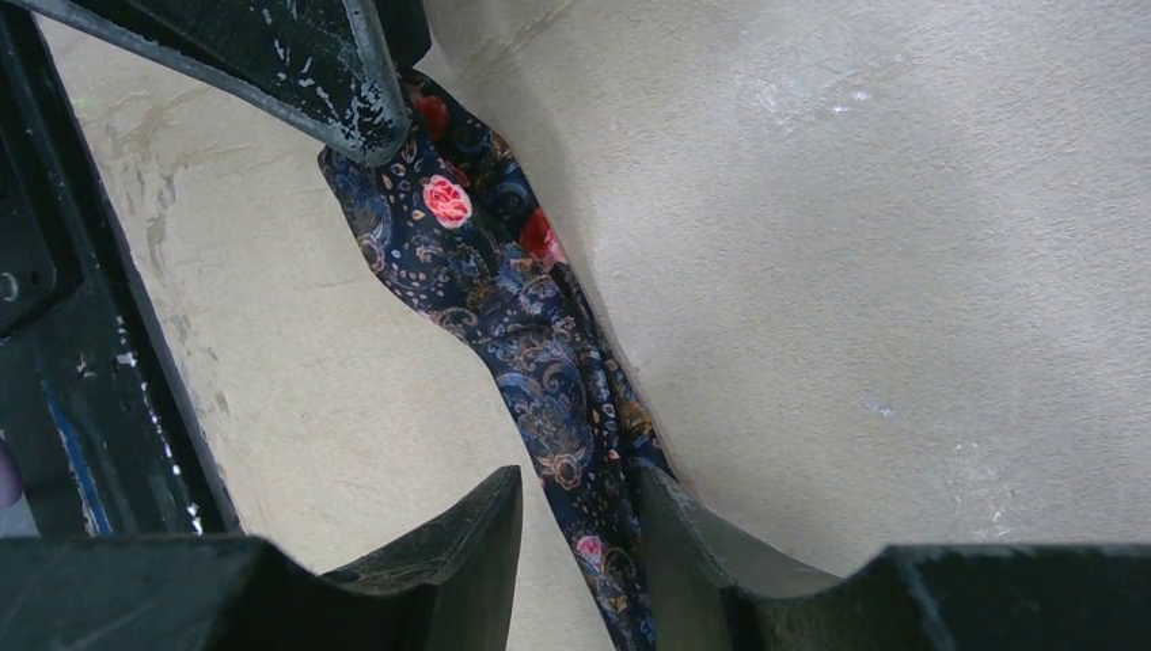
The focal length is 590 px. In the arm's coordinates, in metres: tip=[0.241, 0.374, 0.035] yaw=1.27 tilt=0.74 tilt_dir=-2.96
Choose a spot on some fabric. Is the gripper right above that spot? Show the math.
Fabric: pixel (462, 250)
Where the gripper would land: (599, 460)
Offset right in the picture ≈ -0.026 m
Offset up in the picture ≈ 0.057 m
Picture right, in the arm's axes = (cos(yaw), sin(yaw)) = (cos(1.27), sin(1.27)) = (0.296, 0.955)
Picture up, in the arm's axes = (-sin(yaw), cos(yaw)) = (-0.955, 0.296)
Move = offset right · picture right + offset up · picture up = -0.026 · (0.296, 0.955) + 0.057 · (-0.955, 0.296) = (-0.062, -0.008) m
New position = tip + move = (0.241, 0.374) + (-0.062, -0.008) = (0.179, 0.366) m
Length of the move = √((-0.062)² + (-0.008)²) = 0.063 m
Lined up (within 0.02 m)? 0.063 ≥ 0.02, so no
